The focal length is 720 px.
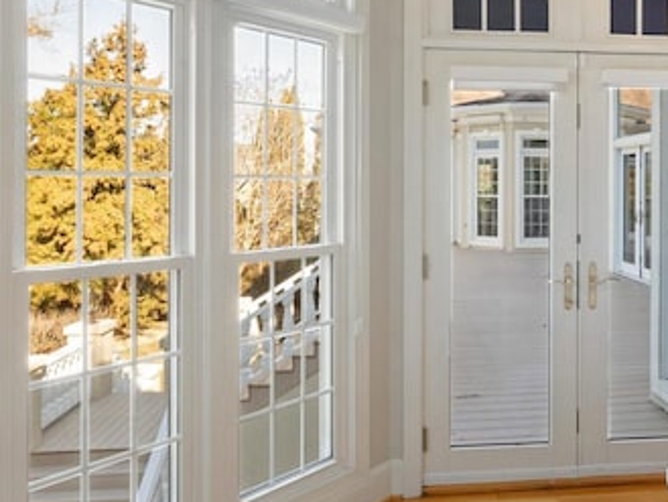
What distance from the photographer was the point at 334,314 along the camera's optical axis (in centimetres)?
314

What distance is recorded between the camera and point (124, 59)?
7.83ft

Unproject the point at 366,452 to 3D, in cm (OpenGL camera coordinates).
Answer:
(16, -87, -327)

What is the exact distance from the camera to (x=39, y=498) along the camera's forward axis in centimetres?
233

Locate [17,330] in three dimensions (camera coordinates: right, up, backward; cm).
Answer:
(-85, -21, -218)

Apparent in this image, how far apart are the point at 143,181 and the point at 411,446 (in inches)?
67.9

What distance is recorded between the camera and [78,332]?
2354mm

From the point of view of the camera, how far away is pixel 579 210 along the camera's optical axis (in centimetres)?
331

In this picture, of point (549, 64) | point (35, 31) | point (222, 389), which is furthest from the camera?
point (549, 64)

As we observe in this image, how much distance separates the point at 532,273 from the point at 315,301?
106 centimetres

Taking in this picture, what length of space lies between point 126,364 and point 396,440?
4.61 feet

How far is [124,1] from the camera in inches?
92.9

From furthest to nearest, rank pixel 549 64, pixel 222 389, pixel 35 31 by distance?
1. pixel 549 64
2. pixel 222 389
3. pixel 35 31

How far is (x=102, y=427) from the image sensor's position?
7.96ft

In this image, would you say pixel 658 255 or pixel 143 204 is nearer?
pixel 143 204

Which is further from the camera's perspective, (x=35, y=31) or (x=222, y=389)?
(x=222, y=389)

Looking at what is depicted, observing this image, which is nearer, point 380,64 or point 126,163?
point 126,163

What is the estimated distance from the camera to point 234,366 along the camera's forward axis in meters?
2.73

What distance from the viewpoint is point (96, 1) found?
7.54 ft

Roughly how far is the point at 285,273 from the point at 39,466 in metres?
1.04

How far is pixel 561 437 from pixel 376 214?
138 centimetres

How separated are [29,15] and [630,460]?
3087 millimetres

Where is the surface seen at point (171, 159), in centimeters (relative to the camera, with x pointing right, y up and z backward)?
(-54, 32, -255)
